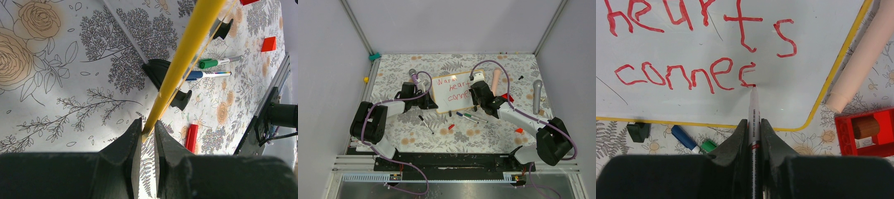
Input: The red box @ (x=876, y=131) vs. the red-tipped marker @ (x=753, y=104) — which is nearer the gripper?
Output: I'd say the red-tipped marker.
